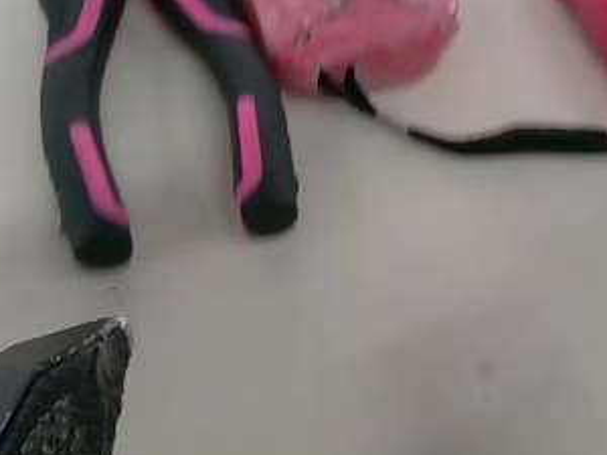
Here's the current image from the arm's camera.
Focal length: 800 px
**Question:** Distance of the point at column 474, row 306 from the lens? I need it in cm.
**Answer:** The point at column 474, row 306 sits about 15.8 centimeters away.

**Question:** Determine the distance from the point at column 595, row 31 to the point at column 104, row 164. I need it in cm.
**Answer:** Approximately 13.6 centimeters.

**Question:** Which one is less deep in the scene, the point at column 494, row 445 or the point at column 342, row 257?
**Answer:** The point at column 494, row 445 is the nearer one.

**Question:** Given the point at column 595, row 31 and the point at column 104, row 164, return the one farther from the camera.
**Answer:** That's the point at column 595, row 31.

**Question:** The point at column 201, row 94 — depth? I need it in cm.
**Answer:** It's roughly 19.2 centimeters from the lens.

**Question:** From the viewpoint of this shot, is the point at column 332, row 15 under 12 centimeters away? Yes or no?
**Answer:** no

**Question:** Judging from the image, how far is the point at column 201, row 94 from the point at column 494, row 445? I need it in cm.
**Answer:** That's roughly 10.6 centimeters.

